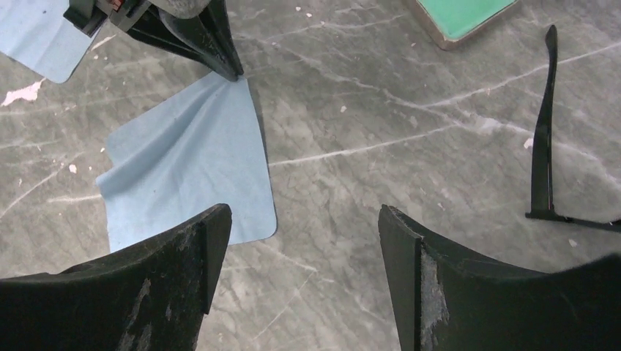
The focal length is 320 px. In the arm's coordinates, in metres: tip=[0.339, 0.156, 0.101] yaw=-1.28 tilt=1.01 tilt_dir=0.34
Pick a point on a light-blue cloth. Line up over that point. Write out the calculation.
Light-blue cloth: pixel (186, 153)
Spot straight below the gripper: (318, 215)
Gap right in the image: about -0.106 m
Gap up in the image: about 0.050 m
Image right, in the arm's axes = (cos(yaw), sin(yaw)) = (cos(-1.28), sin(-1.28)) = (0.287, -0.958)
Image up, in the arm's axes = (-sin(yaw), cos(yaw)) = (0.958, 0.287)
Move = gap right * image right + gap up * image up = -0.106 * (0.287, -0.958) + 0.050 * (0.958, 0.287) = (0.017, 0.116) m
Target = tip + move = (0.339, 0.156) + (0.017, 0.116) = (0.356, 0.272) m
Distance to move = sqrt(0.017^2 + 0.116^2) = 0.117 m
Already lined up (within 0.02 m)? 0.117 >= 0.02, so no
